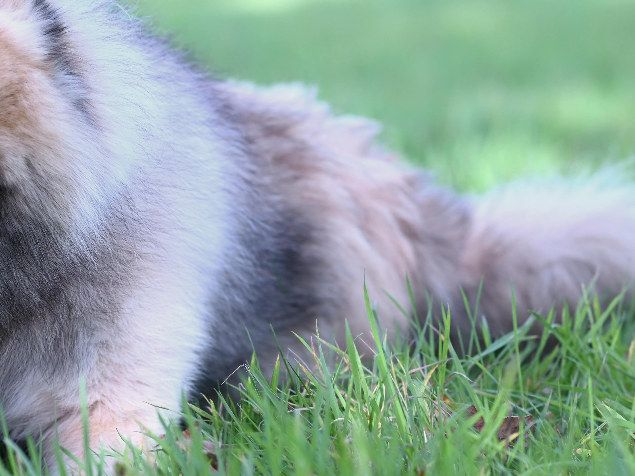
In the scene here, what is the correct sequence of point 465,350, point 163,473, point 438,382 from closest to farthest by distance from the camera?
point 163,473, point 438,382, point 465,350

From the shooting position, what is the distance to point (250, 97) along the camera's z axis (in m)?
3.26

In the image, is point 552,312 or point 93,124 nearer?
point 93,124

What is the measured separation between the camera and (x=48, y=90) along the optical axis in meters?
2.28

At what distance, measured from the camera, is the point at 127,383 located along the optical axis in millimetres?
2293

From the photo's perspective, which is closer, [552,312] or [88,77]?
[88,77]

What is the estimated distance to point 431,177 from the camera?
350cm

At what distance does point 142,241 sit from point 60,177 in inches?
10.0

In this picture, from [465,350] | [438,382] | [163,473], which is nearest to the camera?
[163,473]

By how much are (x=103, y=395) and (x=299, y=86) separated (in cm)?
162

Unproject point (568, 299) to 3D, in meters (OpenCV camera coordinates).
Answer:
(0.73, 0.18, 3.17)

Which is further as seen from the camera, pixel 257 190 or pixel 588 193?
pixel 588 193

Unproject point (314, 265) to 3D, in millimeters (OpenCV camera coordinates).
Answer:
(-12, 77, 2925)

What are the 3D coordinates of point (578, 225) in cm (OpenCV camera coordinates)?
(79, -4, 329)

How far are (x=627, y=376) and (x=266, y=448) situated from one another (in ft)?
3.45

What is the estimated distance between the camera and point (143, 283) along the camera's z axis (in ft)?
7.79

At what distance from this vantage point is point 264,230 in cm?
279

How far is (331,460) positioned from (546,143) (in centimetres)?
397

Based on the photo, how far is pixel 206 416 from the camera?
248 centimetres

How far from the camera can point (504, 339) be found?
8.72 ft

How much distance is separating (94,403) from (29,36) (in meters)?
0.87

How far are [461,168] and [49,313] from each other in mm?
2926

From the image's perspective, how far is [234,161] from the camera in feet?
8.92
